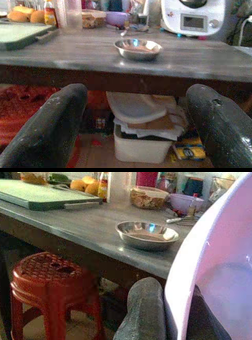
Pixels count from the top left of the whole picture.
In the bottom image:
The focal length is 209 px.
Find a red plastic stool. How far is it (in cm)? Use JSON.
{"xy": [52, 288], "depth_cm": 66.9}
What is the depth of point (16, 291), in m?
0.688
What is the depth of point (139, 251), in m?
0.396
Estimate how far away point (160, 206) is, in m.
0.795
